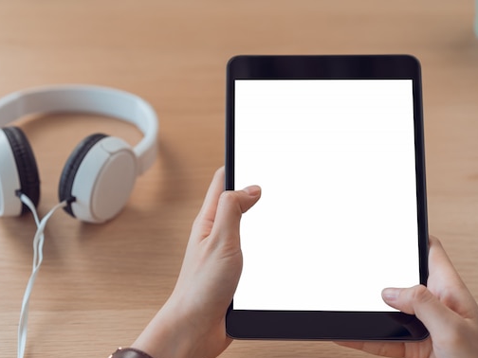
What is the direct line distance between the tablet near x=328, y=194 and the headphone headband near x=77, y=104? I need it in meters. Answer: Approximately 0.324 m.
Based on this photo, what's the distance between the white headphone near x=82, y=169 and the headphone ear cup near x=7, y=170? I need it in meters. Answer: approx 0.061 m
In the real world, how wide is the tablet near x=328, y=194? I need it in meters. Answer: 0.143 m or so.
What depth would a depth sensor at the camera report for the headphone headband? I need it in meters. Answer: That's 1.046 m.
What is the longest dimension of the tablet near x=328, y=194? I need it in meters. Answer: Approximately 0.203 m.
